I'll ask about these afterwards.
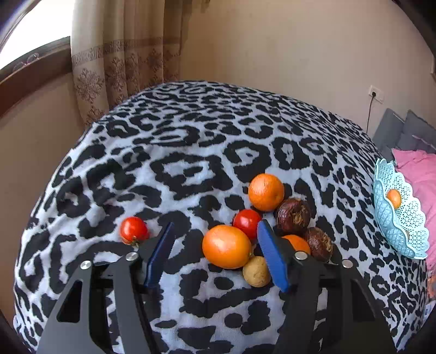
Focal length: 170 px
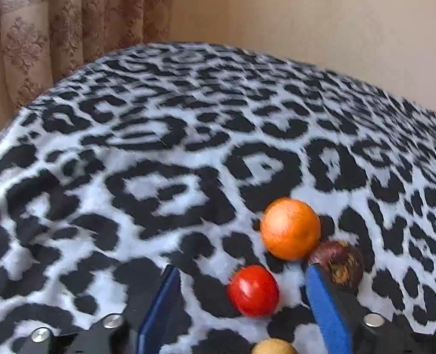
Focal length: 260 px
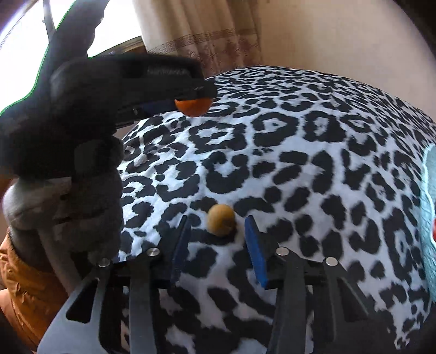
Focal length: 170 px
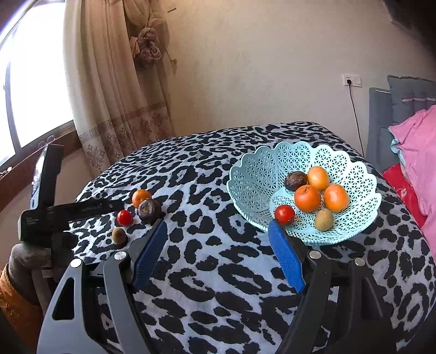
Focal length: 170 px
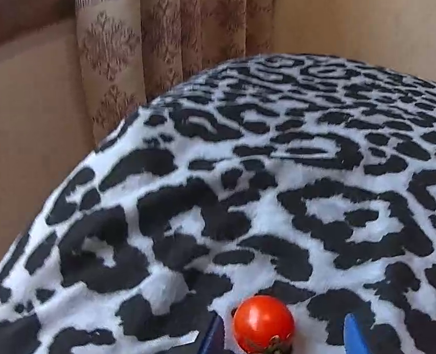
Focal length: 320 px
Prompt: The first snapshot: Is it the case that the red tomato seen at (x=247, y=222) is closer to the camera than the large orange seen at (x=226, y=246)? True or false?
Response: false

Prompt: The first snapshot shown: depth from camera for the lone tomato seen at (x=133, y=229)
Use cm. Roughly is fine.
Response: Estimated at 13 cm.

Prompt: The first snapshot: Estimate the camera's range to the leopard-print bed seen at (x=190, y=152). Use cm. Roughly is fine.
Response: Roughly 22 cm.

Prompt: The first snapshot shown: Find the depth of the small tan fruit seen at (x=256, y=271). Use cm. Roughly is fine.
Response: Roughly 12 cm.

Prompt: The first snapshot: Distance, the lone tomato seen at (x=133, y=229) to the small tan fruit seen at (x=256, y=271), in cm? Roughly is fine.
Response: I'd say 11 cm.

